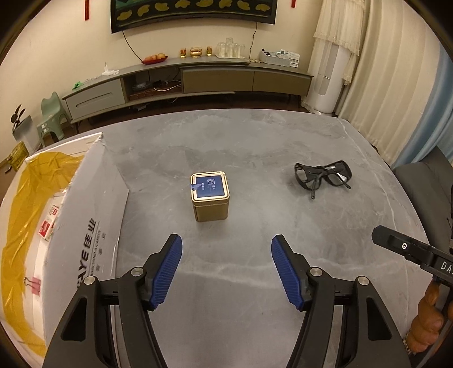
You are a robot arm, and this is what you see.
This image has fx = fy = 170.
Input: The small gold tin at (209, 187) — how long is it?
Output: 2.6 inches
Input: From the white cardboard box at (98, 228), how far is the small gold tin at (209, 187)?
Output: 5.8 inches
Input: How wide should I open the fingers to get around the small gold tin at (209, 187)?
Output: 1.8 inches
